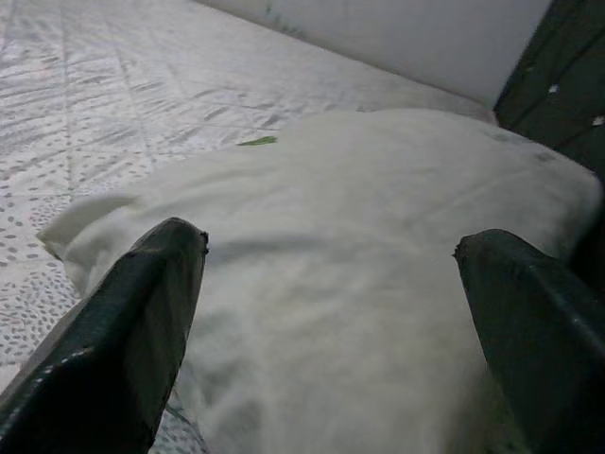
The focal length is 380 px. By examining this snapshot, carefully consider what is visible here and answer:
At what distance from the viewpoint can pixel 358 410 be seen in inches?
6.70

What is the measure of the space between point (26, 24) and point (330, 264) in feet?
3.078

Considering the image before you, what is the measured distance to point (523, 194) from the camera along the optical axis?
351mm

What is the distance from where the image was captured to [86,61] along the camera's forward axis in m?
0.733

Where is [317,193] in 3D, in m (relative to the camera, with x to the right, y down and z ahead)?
(0.007, -0.018, 0.265)

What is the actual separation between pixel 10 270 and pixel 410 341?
338 millimetres

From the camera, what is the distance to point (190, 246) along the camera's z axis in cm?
9.0

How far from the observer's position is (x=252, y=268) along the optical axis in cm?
22.0

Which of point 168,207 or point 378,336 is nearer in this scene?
point 378,336

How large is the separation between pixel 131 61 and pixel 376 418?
0.832m

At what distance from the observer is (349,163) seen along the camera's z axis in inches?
11.86

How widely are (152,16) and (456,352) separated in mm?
1211

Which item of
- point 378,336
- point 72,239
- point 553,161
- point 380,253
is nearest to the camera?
point 378,336

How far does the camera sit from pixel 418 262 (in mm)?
234

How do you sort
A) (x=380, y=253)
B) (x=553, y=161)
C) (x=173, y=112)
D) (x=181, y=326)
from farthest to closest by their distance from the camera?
(x=173, y=112)
(x=553, y=161)
(x=380, y=253)
(x=181, y=326)

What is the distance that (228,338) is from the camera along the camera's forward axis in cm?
19.9

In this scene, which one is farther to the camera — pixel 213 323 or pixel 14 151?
pixel 14 151

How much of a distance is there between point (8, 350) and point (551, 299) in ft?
1.131

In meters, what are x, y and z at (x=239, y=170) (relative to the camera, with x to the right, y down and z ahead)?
(-0.051, -0.037, 0.291)

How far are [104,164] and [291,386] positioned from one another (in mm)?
428

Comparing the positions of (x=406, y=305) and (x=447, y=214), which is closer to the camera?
(x=406, y=305)

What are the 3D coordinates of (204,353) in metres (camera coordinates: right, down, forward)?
(-0.054, 0.071, 0.205)

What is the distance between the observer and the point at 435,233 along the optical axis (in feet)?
0.853
